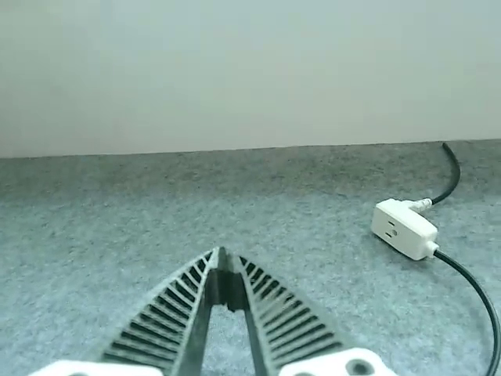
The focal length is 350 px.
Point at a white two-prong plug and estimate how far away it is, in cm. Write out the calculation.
Pixel: (405, 230)
Edge pixels: (392, 246), (417, 213)
Size in pixels = sqrt((417 - 392)^2 + (246 - 213)^2) = 41 px
True size ≈ 3.9 cm
Distance = focal length * true size / size in pixels = 350 * 3.9 / 41 = 33.3 cm
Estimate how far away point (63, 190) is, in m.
0.496
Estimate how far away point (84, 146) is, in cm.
60.4
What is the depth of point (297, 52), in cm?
48.3
